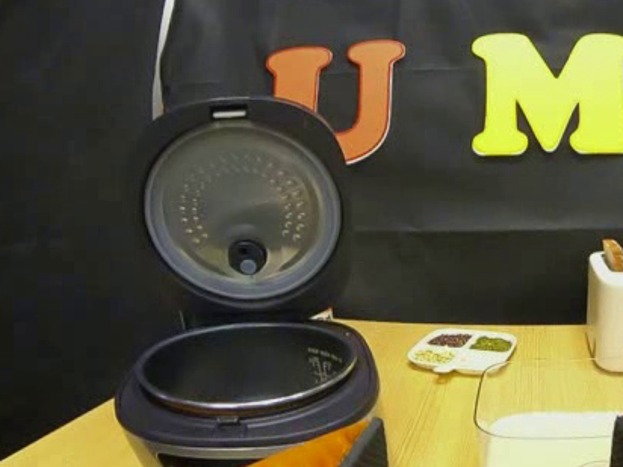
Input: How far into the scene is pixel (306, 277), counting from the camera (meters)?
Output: approximately 0.495 meters
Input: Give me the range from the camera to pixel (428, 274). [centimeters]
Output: approximately 95.6 centimeters
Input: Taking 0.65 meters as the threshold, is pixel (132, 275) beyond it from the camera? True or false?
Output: true
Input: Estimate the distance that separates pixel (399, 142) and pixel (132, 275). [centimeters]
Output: approximately 71.3 centimeters
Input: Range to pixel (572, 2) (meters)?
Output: approximately 0.778 meters
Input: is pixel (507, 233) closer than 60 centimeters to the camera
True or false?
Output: false
